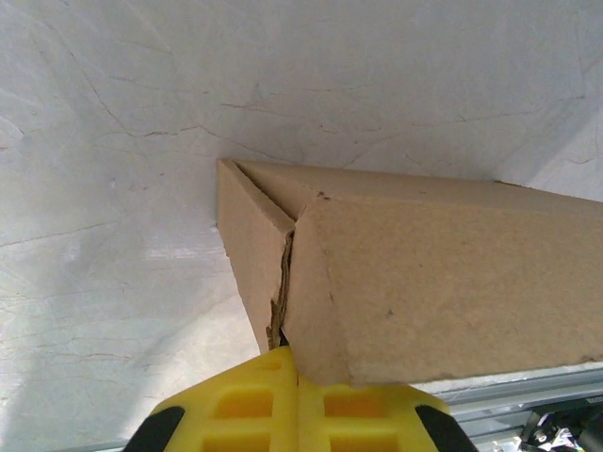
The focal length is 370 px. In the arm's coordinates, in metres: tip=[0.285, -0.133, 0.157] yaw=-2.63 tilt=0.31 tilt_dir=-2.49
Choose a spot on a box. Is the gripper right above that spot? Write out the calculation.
Box: at (354, 261)
Where the gripper would land: (232, 216)
Offset right in the picture ≈ 0.009 m
Offset up in the picture ≈ 0.033 m (measured in the arm's xy plane; from this camera angle, the point appears below the landing spot)
Picture right, in the arm's axes = (cos(yaw), sin(yaw)) = (cos(-2.63), sin(-2.63)) = (-0.872, -0.490)
Picture up, in the arm's axes = (-sin(yaw), cos(yaw)) = (0.490, -0.872)
Move = offset right × picture right + offset up × picture up = 0.009 × (-0.872, -0.490) + 0.033 × (0.490, -0.872) = (0.008, -0.033) m
New position = tip + move = (0.285, -0.133) + (0.008, -0.033) = (0.293, -0.166) m
Length of the move = √(0.008² + (-0.033)²) = 0.034 m
Lined up (within 0.02 m)? 0.034 ≥ 0.02, so no
